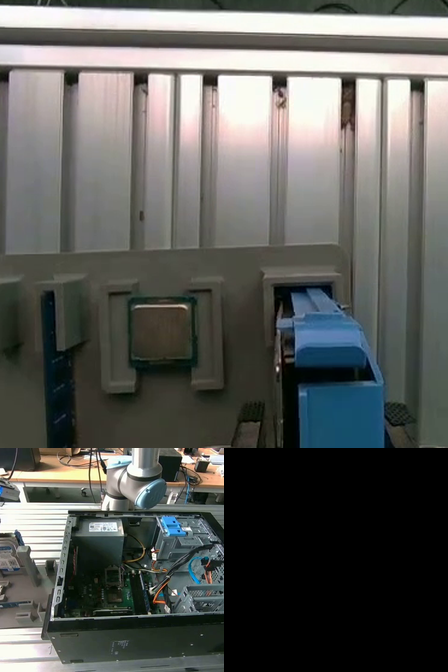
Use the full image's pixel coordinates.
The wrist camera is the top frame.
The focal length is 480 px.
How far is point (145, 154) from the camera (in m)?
0.277
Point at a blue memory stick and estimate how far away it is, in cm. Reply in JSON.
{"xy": [57, 393], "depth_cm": 24.4}
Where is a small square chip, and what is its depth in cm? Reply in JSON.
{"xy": [162, 331], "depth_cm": 25.1}
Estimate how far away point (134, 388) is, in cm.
25.3
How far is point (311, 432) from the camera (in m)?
0.114
